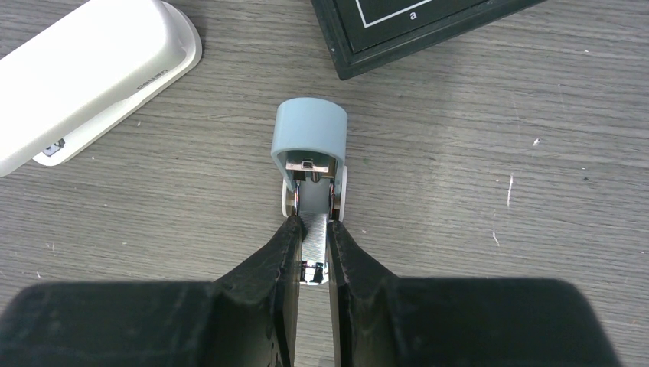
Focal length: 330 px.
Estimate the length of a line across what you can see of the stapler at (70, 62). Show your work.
Physical size ≈ 4.9 cm
Edge pixels: (47, 28), (114, 125)
Size in pixels = √((114 − 47)² + (125 − 28)²) = 118 px
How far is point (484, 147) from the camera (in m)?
0.156
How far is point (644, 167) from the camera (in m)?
0.153
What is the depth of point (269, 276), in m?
0.082
